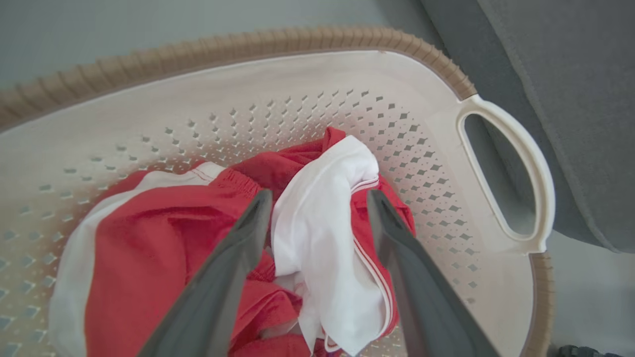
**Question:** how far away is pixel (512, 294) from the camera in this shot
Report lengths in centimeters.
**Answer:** 16 centimeters

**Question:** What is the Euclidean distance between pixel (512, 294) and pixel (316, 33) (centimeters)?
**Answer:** 21 centimeters

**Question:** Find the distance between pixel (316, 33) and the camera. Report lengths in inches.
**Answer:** 5 inches

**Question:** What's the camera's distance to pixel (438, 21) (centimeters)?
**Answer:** 32 centimeters

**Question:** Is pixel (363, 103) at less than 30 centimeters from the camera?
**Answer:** Yep

